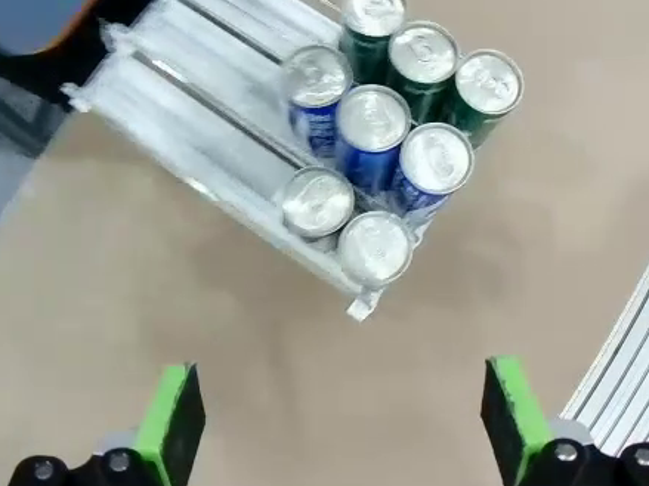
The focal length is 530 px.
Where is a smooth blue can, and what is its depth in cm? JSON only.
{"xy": [317, 71], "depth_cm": 38.0}
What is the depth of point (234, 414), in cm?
47.4
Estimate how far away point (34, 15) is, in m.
0.232
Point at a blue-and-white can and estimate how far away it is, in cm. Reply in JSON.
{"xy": [373, 111], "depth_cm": 37.2}
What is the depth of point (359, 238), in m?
0.375
